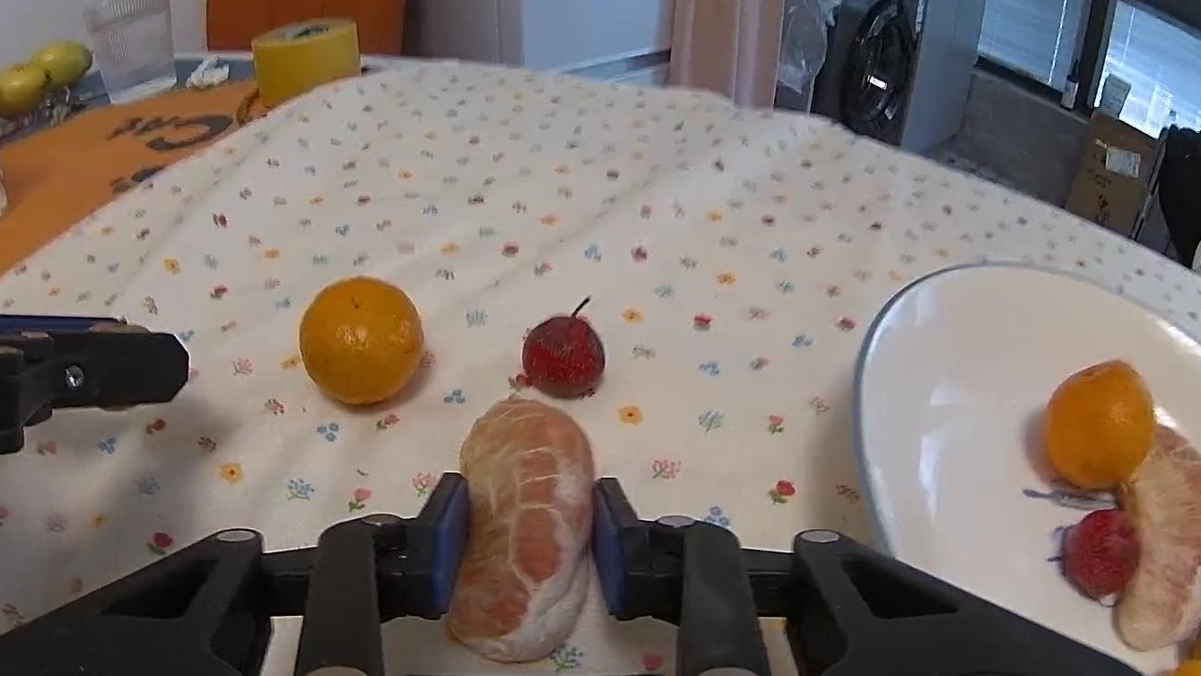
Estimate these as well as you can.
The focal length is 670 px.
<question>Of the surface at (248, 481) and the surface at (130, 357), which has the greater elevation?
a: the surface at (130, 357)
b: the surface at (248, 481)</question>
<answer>a</answer>
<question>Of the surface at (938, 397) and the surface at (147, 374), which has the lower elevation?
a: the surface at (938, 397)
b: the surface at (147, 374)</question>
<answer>a</answer>
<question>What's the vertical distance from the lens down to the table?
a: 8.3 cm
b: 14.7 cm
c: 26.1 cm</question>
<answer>b</answer>
